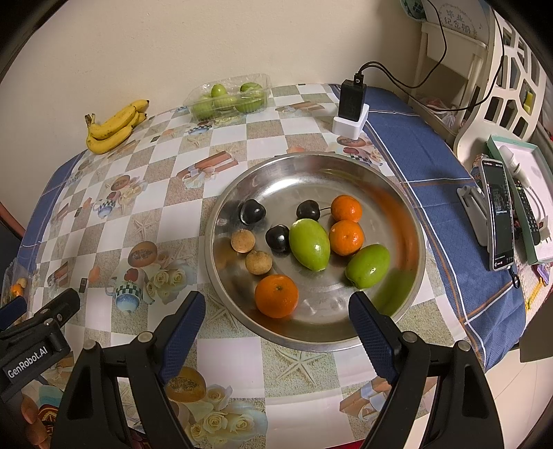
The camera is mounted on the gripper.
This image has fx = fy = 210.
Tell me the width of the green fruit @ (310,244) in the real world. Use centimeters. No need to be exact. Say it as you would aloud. Four centimetres
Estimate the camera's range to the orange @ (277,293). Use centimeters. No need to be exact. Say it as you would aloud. Eighteen centimetres
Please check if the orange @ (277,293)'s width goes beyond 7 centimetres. No
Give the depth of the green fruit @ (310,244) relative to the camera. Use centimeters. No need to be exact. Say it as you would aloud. Twenty centimetres
